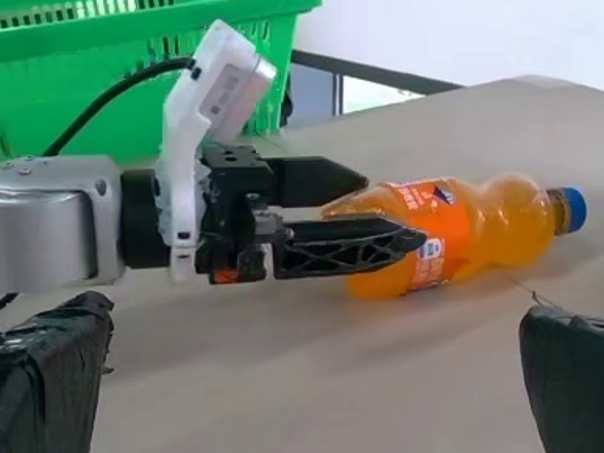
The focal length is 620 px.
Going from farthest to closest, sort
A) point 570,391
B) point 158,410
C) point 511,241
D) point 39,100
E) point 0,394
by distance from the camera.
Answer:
1. point 39,100
2. point 511,241
3. point 158,410
4. point 570,391
5. point 0,394

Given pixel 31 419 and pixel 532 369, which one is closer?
pixel 31 419

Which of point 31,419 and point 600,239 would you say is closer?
point 31,419

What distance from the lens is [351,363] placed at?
303 millimetres

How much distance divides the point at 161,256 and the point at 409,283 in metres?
0.141

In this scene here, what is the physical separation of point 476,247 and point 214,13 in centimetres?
32.1

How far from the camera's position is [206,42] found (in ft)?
0.849

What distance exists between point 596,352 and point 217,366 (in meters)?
0.240

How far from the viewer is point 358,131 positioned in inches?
24.14

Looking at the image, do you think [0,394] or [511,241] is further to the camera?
[511,241]

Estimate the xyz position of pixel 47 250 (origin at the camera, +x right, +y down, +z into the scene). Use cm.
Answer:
(-10.6, 1.0, 25.0)

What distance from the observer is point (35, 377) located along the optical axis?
0.068 metres

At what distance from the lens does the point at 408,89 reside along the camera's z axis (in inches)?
41.48

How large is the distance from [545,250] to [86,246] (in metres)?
0.274

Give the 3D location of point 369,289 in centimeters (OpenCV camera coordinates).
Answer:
(3.7, 3.6, 34.8)

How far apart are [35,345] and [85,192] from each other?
0.632ft

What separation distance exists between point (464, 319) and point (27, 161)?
232 mm

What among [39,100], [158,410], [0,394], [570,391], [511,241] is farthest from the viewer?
[39,100]

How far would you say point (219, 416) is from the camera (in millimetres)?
270

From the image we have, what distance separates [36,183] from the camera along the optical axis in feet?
0.818

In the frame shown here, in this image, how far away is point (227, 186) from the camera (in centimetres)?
27.5

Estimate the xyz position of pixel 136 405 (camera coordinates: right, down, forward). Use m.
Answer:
(-0.076, 0.083, 0.275)

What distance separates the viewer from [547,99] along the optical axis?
70.6 cm
